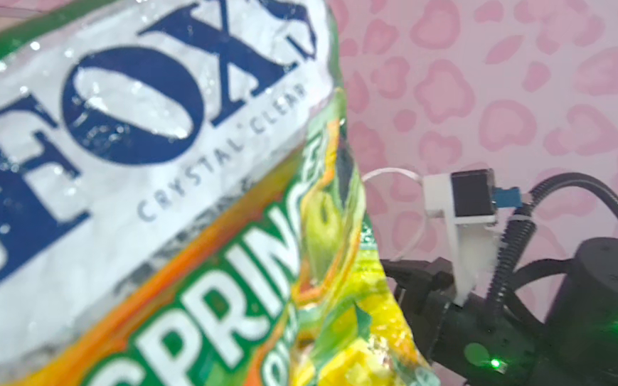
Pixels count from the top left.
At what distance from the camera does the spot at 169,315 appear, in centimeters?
In camera coordinates, the spot at 169,315 has a depth of 6.8 cm.
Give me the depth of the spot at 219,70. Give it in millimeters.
Seen from the camera, the spot at 219,70 lies at a depth of 90 mm.
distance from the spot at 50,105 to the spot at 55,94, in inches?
As the crow flies, the spot at 50,105 to the spot at 55,94 is 0.1 in.
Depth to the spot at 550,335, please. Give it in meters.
Along the camera's viewing axis, the spot at 550,335 is 0.348 m out.
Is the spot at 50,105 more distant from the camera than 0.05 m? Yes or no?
yes
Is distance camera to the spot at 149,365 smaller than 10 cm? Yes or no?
yes
